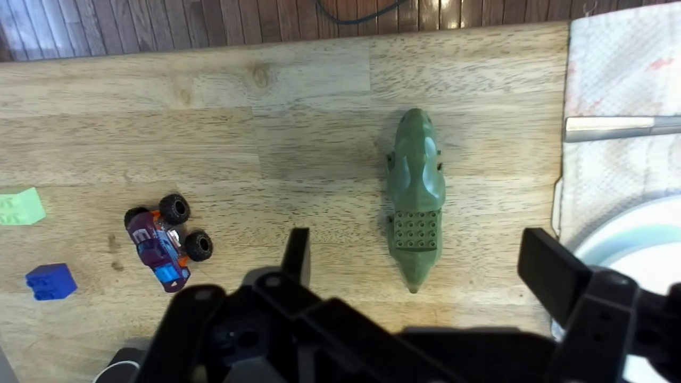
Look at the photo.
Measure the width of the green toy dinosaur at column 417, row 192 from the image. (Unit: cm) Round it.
About 4 centimeters.
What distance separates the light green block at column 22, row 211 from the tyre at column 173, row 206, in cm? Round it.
About 16 centimeters.
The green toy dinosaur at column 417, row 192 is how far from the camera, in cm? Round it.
That's 27 centimeters.
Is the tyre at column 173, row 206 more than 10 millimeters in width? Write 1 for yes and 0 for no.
1
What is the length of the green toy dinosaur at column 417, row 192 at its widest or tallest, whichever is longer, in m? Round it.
It's about 0.15 meters long.
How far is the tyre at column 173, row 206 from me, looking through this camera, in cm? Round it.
It's about 34 centimeters away.
